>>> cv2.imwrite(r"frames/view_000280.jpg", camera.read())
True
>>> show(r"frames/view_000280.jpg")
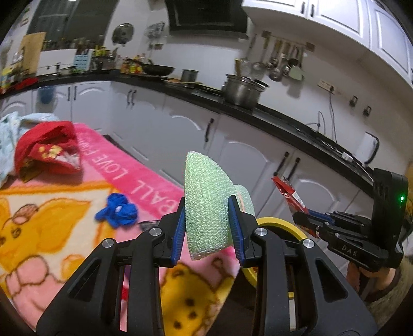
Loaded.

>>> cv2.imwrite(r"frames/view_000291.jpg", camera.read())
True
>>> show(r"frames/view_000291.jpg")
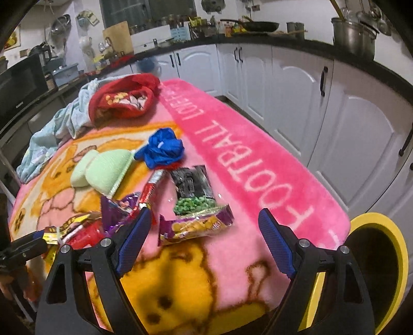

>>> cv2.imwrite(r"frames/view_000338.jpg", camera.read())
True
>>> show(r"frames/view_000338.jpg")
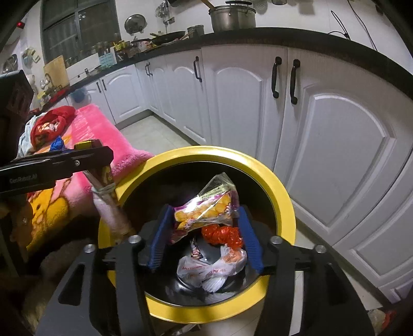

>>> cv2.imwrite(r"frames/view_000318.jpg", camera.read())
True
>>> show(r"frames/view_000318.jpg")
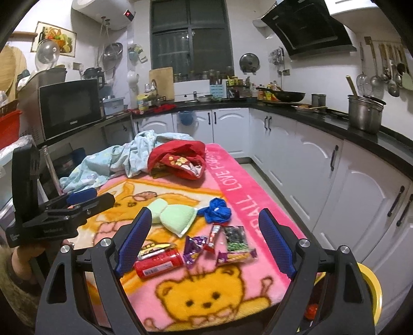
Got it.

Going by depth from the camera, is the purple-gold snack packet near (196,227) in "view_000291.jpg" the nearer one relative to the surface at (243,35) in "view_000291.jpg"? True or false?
True.
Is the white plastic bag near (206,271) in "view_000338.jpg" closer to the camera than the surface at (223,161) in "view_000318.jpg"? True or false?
True.
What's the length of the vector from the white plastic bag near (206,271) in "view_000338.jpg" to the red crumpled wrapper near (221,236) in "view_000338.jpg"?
9.5 cm.
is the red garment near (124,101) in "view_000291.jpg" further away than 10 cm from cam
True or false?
True.
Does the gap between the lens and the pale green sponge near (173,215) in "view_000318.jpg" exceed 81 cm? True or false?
False.
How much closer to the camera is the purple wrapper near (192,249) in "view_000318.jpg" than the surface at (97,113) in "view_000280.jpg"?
96.8 cm.
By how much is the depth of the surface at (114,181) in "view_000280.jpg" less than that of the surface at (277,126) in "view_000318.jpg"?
77.1 cm.
